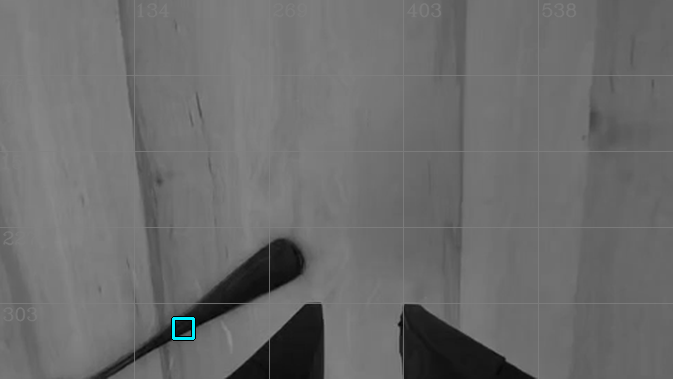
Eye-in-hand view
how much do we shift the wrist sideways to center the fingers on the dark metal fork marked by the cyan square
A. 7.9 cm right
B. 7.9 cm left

B.

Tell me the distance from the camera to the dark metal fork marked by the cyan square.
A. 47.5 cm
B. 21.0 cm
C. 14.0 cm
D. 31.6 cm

B.

